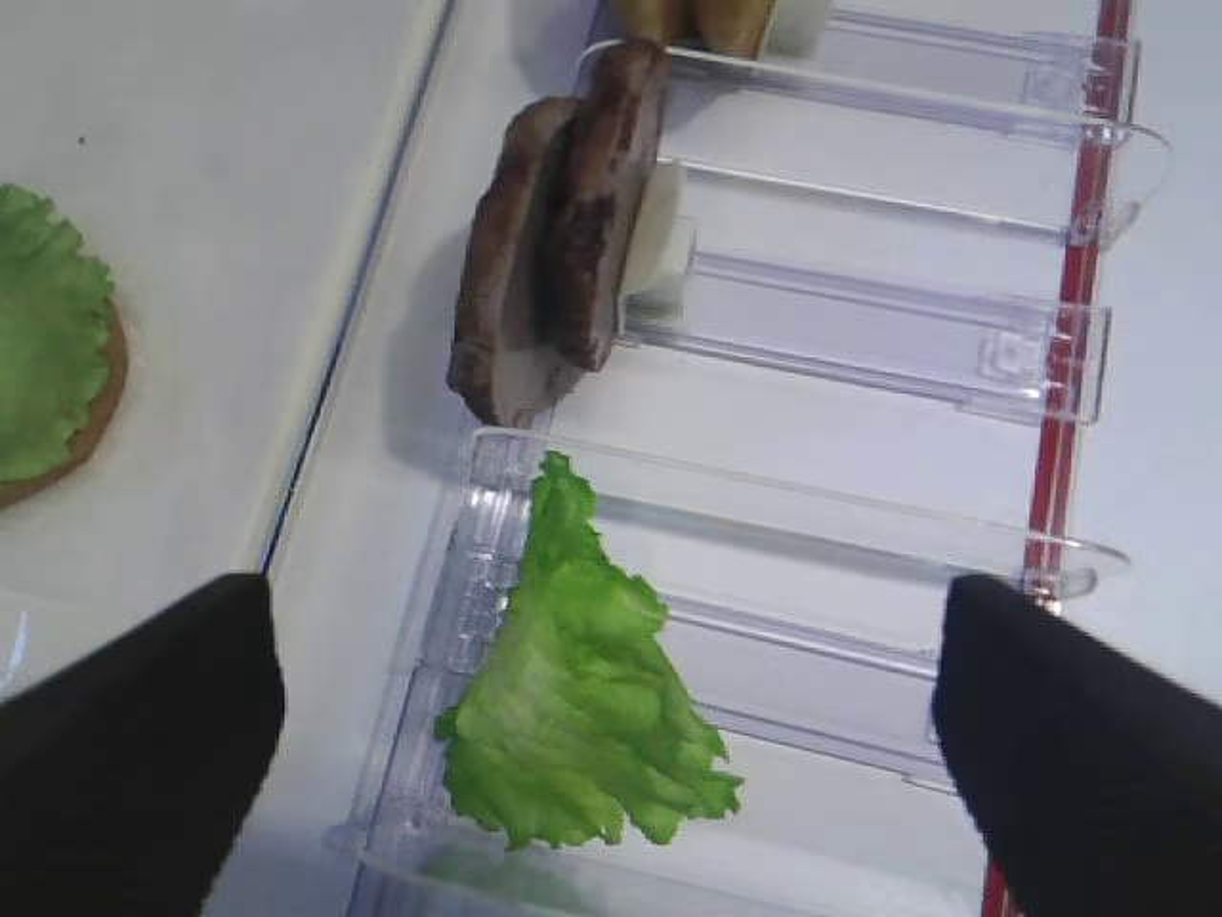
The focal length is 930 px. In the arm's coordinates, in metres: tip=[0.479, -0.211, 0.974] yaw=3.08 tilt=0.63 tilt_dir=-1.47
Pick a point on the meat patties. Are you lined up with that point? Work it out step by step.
Meat patties: at (556, 258)
Where the gripper would land if lowered straight down: (654, 679)
Offset right in the image ≈ -0.023 m
Offset up in the image ≈ 0.099 m
Image right, in the arm's axes = (cos(yaw), sin(yaw)) = (cos(3.08), sin(3.08)) = (-0.998, 0.062)
Image up, in the arm's axes = (-sin(yaw), cos(yaw)) = (-0.062, -0.998)
Move = offset right * image right + offset up * image up = -0.023 * (-0.998, 0.062) + 0.099 * (-0.062, -0.998) = (0.017, -0.100) m
Goal = tip + move = (0.479, -0.211) + (0.017, -0.100) = (0.496, -0.311) m
Length of the move = sqrt(0.017^2 + (-0.100)^2) = 0.101 m
Lined up (within 0.02 m)? 0.101 >= 0.02, so no
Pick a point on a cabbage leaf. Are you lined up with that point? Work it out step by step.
Cabbage leaf: at (583, 709)
Where the gripper would land if lowered straight down: (654, 679)
Offset right in the image ≈ -0.018 m
Offset up in the image ≈ -0.007 m
Image right, in the arm's axes = (cos(yaw), sin(yaw)) = (cos(3.08), sin(3.08)) = (-0.998, 0.062)
Image up, in the arm's axes = (-sin(yaw), cos(yaw)) = (-0.062, -0.998)
Move = offset right * image right + offset up * image up = -0.018 * (-0.998, 0.062) + (-0.007) * (-0.062, -0.998) = (0.018, 0.006) m
Goal = tip + move = (0.479, -0.211) + (0.018, 0.006) = (0.497, -0.205) m
Length of the move = sqrt(0.018^2 + 0.006^2) = 0.019 m
Lined up (within 0.02 m)? 0.019 < 0.02, so yes
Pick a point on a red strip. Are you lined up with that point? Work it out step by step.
Red strip: at (1064, 383)
Where the gripper would land if lowered straight down: (654, 679)
Offset right in the image ≈ 0.124 m
Offset up in the image ≈ 0.090 m
Image right, in the arm's axes = (cos(yaw), sin(yaw)) = (cos(3.08), sin(3.08)) = (-0.998, 0.062)
Image up, in the arm's axes = (-sin(yaw), cos(yaw)) = (-0.062, -0.998)
Move = offset right * image right + offset up * image up = 0.124 * (-0.998, 0.062) + 0.090 * (-0.062, -0.998) = (-0.129, -0.082) m
Goal = tip + move = (0.479, -0.211) + (-0.129, -0.082) = (0.350, -0.293) m
Length of the move = sqrt((-0.129)^2 + (-0.082)^2) = 0.153 m
Lined up (within 0.02 m)? 0.153 >= 0.02, so no
